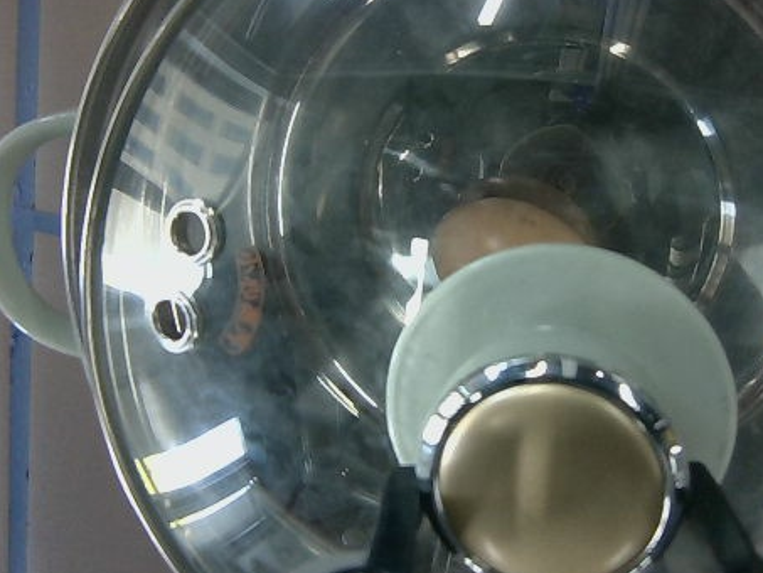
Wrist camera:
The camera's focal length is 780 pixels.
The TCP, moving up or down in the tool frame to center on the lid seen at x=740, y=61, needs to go 10.0 cm up.
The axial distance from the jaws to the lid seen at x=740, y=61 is 9.0 cm.
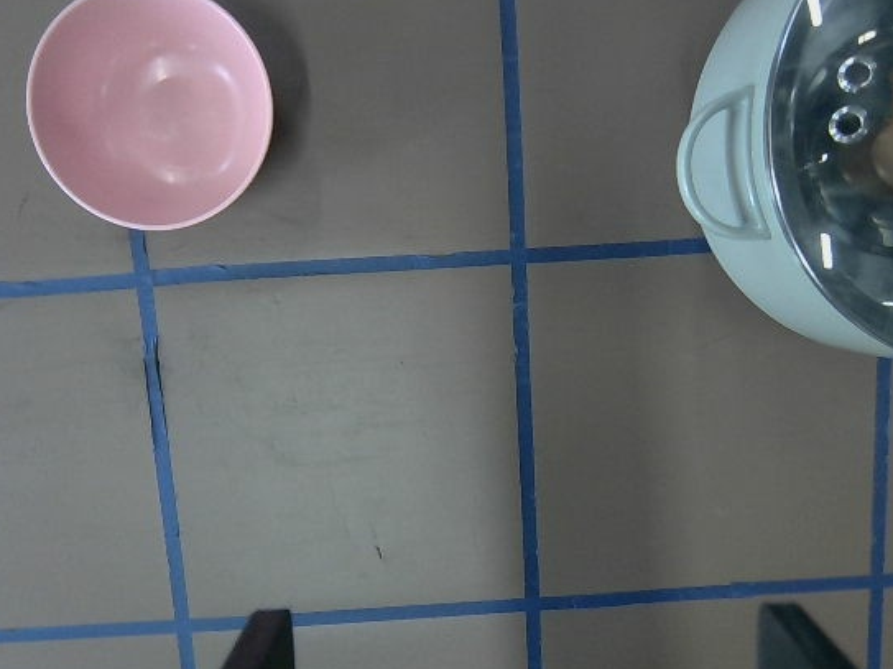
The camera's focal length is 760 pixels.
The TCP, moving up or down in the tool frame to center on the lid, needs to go 14.4 cm up.
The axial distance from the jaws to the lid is 28.7 cm.
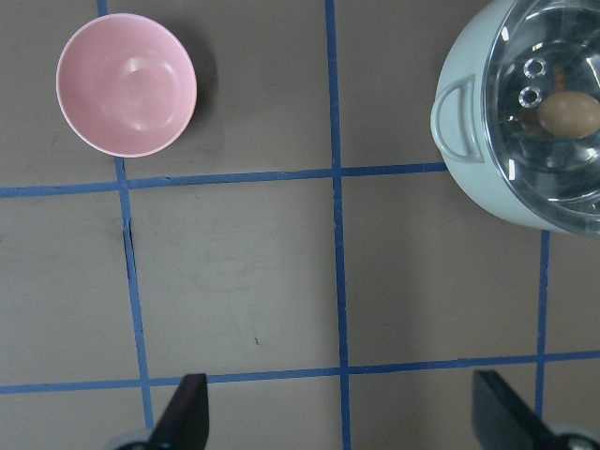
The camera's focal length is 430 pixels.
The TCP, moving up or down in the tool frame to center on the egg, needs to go 13.9 cm up.
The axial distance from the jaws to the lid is 30.0 cm.
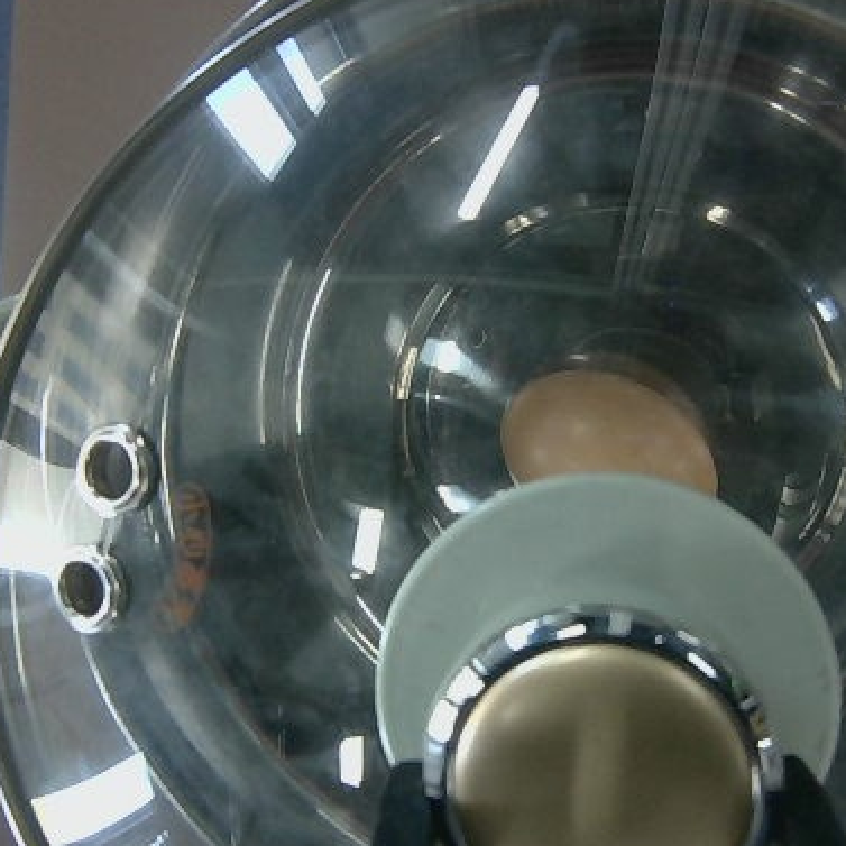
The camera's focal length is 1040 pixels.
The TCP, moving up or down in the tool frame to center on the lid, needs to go 11.8 cm up.
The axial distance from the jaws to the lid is 10.6 cm.
